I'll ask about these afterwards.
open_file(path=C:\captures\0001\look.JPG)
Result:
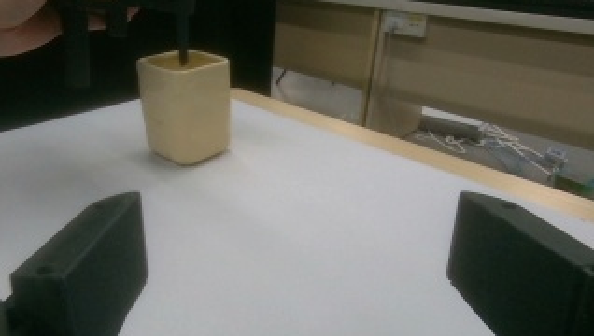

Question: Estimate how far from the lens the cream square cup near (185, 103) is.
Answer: 40.9 centimeters.

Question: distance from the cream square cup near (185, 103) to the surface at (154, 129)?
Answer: Just about 5.9 centimeters.

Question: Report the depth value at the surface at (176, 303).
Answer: 27.1 centimeters from the camera.

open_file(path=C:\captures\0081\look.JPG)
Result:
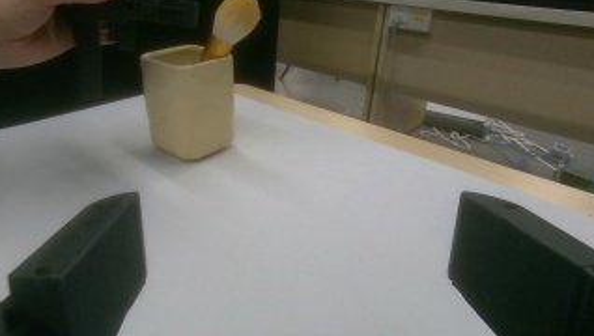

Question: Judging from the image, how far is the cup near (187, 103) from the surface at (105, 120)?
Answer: About 19.2 centimeters, straight-line.

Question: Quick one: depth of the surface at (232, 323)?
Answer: Approximately 25.7 centimeters.

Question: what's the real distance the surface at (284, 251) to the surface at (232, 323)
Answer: About 8.4 centimeters.

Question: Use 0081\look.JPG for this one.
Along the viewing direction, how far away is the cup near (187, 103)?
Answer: Roughly 41.1 centimeters from the viewpoint.

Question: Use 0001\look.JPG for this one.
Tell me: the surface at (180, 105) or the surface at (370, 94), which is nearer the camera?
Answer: Closer: the surface at (180, 105)

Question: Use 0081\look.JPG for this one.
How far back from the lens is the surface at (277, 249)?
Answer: It's roughly 32.7 centimeters from the lens.

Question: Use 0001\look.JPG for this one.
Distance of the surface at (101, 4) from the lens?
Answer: Somewhere near 35.0 centimeters.

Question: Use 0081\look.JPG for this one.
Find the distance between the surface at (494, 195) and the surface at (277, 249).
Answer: ~24.0 centimeters

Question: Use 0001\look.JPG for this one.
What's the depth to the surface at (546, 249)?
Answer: It's 7.8 centimeters away.

